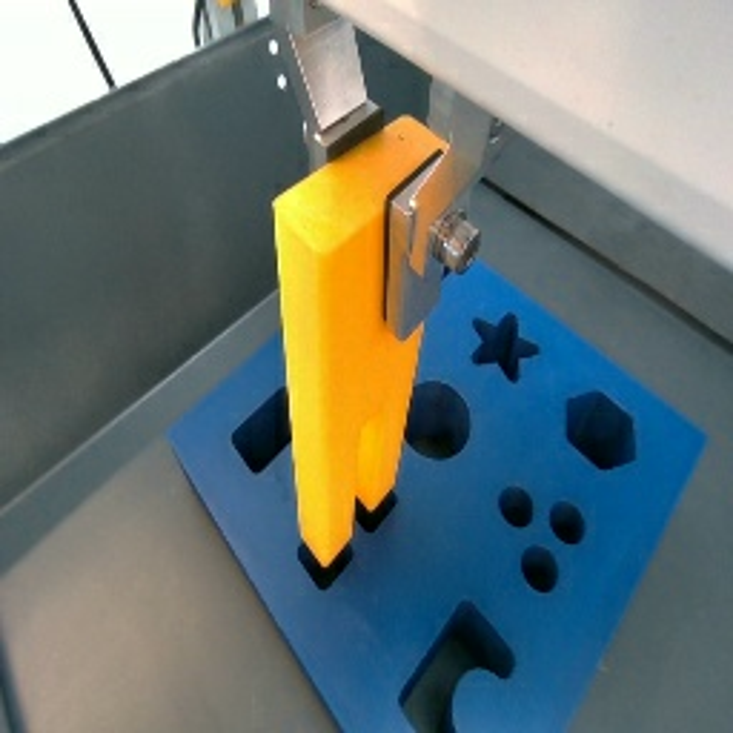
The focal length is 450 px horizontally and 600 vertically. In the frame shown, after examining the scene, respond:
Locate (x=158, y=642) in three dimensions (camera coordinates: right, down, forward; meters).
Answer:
(-0.116, 0.121, 0.259)

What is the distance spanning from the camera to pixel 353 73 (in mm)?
121

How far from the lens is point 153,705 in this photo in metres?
0.24

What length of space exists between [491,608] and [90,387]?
0.942 ft

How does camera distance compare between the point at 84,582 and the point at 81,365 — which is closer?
the point at 84,582

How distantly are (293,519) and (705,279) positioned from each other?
0.35 meters

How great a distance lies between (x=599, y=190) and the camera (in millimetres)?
399

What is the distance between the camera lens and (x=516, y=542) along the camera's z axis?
0.760 feet

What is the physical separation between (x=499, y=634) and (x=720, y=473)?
0.673 feet

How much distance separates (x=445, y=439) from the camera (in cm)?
31.2

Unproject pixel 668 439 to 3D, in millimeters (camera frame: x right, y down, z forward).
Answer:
(181, 32, 258)

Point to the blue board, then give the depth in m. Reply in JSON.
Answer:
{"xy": [637, 522], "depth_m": 0.235}

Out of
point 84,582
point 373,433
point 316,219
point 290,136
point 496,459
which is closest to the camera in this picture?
point 316,219

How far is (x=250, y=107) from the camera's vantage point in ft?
1.11

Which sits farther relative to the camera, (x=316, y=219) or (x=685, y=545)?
(x=685, y=545)

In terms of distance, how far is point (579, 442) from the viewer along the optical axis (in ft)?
1.00

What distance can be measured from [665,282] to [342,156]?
14.17 inches

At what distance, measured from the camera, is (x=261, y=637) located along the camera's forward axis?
0.850ft
